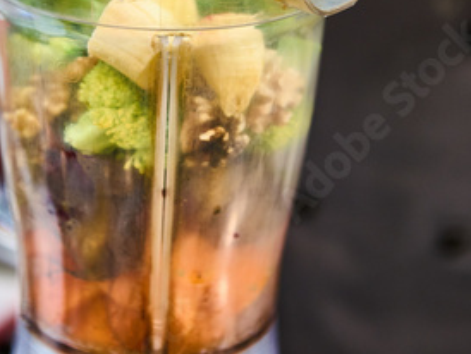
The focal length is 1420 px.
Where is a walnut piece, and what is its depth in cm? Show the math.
Location: (275, 95)
Opposite edges: (258, 133), (284, 61)
Size in the image = sqrt((284 - 258)^2 + (133 - 61)^2) = 77 px
True size ≈ 2.7 cm
Depth = focal length * true size / size in the image = 1420 * 2.7 / 77 = 49.8 cm
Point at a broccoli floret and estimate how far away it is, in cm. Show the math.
Location: (112, 117)
Opposite edges: (90, 71), (140, 170)
Size in the image = sqrt((140 - 90)^2 + (170 - 71)^2) = 111 px
True size ≈ 3.8 cm
Depth = focal length * true size / size in the image = 1420 * 3.8 / 111 = 48.6 cm
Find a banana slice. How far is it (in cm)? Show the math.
Location: (231, 59)
Opposite edges: (226, 14), (238, 114)
Size in the image = sqrt((238 - 226)^2 + (114 - 14)^2) = 101 px
True size ≈ 3.4 cm
Depth = focal length * true size / size in the image = 1420 * 3.4 / 101 = 47.8 cm
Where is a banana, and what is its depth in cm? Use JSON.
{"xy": [141, 26], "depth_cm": 47.6}
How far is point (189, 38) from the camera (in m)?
0.482
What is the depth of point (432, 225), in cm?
83.7
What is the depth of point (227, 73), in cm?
48.2
